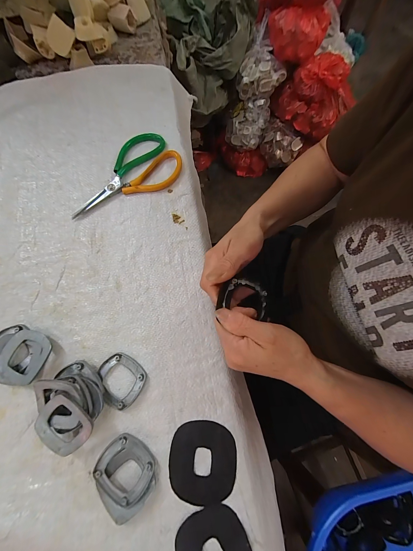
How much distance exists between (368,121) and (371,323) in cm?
21.5

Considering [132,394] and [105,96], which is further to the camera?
[105,96]

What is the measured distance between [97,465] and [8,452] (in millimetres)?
116

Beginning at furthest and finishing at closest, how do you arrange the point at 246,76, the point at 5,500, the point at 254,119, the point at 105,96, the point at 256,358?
the point at 254,119, the point at 246,76, the point at 105,96, the point at 5,500, the point at 256,358

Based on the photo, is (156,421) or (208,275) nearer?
(208,275)

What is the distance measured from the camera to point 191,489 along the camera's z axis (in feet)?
0.834

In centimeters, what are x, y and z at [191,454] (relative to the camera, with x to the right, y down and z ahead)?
(-1.8, 21.2, 26.3)

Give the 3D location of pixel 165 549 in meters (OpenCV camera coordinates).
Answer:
(-0.045, 0.298, 0.242)

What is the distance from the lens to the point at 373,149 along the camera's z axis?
0.223 meters

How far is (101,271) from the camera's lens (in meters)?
0.323

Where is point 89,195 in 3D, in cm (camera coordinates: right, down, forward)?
(-19.0, -12.9, 35.5)

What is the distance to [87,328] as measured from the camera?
0.998ft

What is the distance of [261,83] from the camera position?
913mm

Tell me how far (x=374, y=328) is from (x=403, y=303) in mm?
36

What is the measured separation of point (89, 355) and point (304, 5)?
1.295m

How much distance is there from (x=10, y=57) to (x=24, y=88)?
0.079m

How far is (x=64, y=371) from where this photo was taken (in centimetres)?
27.7

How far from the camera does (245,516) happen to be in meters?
0.248

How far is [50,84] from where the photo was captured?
1.324 ft

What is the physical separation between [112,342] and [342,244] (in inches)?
12.35

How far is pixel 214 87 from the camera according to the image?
949 millimetres

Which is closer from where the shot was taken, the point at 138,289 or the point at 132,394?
the point at 132,394

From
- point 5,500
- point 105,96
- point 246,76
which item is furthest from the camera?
point 246,76
